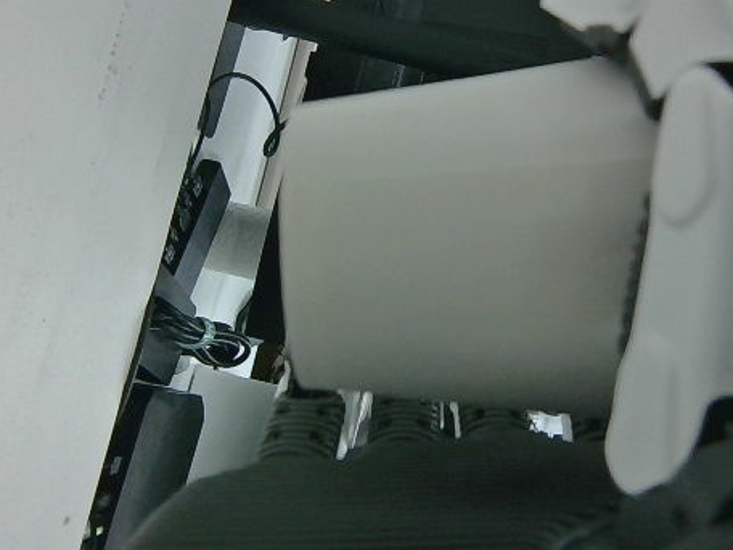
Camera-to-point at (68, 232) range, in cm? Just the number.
39.5
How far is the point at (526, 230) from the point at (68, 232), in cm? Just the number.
33.7
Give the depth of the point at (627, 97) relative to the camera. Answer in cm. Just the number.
10.5
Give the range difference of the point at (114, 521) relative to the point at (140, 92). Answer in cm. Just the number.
18.5
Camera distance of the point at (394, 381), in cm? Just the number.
12.8
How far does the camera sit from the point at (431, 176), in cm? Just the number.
11.2
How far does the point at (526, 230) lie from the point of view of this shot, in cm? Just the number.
10.7
